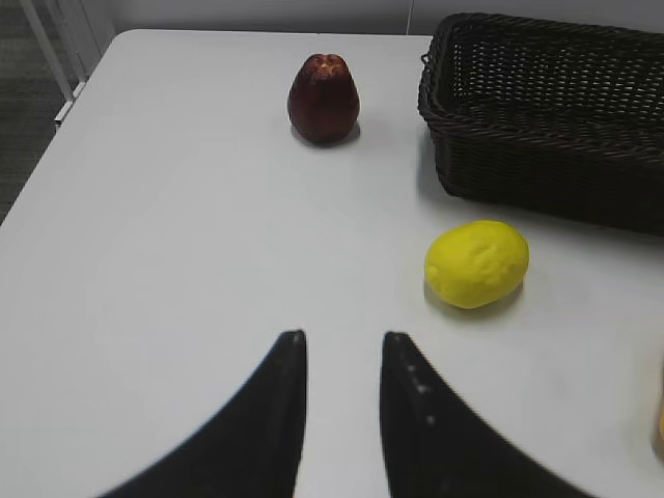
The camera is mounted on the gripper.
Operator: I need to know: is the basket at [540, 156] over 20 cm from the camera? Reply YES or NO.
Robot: YES
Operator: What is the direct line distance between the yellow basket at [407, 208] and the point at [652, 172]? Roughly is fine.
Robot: Not visible
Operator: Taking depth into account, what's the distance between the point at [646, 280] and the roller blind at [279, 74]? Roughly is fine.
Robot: Not in the image
